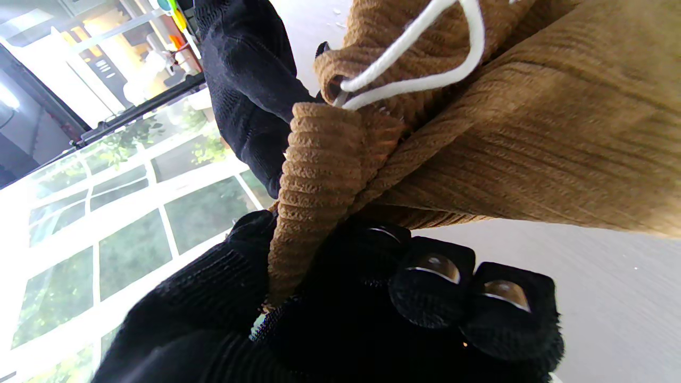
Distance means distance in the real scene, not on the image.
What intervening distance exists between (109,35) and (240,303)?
325.0cm

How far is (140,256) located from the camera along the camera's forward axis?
64.3 cm

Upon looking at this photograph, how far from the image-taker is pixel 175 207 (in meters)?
0.747

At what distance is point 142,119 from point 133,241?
0.634 m

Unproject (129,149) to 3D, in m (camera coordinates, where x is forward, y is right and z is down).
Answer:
(0.996, -0.699, -0.188)

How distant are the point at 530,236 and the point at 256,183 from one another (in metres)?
0.618

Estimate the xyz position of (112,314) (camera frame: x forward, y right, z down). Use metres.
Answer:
(0.552, -0.422, 0.211)

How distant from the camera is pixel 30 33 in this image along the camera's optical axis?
223.1 cm

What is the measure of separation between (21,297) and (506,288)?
0.929m

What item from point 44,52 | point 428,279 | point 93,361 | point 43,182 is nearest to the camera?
point 428,279

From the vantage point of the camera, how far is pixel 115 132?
3.510ft

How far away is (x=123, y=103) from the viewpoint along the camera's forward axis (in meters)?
2.750

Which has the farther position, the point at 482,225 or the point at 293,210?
the point at 482,225

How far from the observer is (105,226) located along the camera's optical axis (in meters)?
0.740

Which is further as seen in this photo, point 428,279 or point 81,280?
point 81,280

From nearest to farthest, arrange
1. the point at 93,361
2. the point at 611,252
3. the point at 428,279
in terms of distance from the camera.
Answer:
the point at 428,279 → the point at 611,252 → the point at 93,361

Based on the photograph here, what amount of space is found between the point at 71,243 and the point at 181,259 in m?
0.348

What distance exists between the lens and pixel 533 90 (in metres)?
0.109

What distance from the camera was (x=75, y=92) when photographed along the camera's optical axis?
8.467ft

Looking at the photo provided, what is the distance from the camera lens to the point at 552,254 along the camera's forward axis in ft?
0.930

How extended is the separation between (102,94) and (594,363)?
3.554 metres

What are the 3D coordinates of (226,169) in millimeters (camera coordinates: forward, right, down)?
(826, -300, -96)

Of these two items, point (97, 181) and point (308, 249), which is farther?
point (97, 181)
